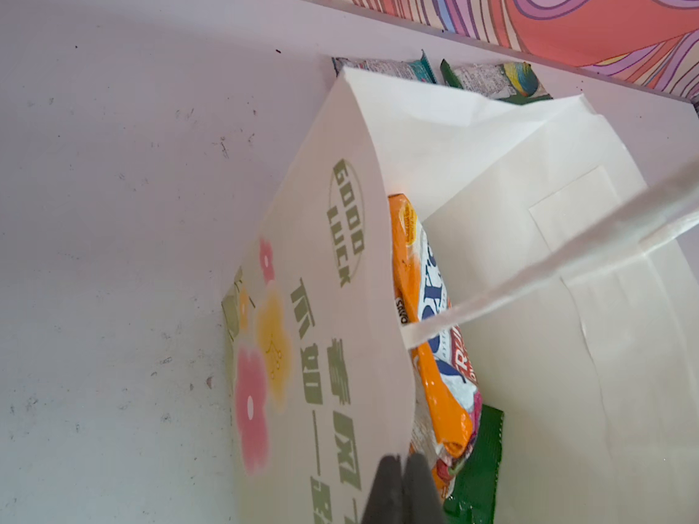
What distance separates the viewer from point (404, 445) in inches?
3.64

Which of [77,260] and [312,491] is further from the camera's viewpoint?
[77,260]

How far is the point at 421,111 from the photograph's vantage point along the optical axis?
131 mm

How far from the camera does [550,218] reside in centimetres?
19.4

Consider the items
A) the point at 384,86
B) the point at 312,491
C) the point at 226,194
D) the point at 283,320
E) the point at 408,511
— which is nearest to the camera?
the point at 408,511

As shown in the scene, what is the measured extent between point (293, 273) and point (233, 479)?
0.730 feet

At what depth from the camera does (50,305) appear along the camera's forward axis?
322 millimetres

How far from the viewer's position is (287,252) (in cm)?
16.5

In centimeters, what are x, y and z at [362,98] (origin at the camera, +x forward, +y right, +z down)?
(11.8, 0.4, -4.4)

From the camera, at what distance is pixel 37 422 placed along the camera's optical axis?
0.298 meters

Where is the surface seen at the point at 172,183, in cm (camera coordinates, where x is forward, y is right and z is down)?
(37.6, -15.2, -6.5)

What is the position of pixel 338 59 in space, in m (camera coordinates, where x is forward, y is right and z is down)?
(0.479, -0.011, -0.223)

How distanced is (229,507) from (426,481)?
0.275 metres

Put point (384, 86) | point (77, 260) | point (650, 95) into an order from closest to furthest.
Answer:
point (384, 86) < point (77, 260) < point (650, 95)

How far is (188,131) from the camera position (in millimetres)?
396

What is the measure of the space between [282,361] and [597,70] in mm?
753

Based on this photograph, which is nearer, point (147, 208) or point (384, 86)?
point (384, 86)

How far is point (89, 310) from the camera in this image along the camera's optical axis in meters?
0.327

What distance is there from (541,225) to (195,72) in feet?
1.205

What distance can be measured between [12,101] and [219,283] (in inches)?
8.51

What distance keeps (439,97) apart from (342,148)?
39mm

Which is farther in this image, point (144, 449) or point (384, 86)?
point (144, 449)

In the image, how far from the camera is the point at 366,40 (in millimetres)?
504
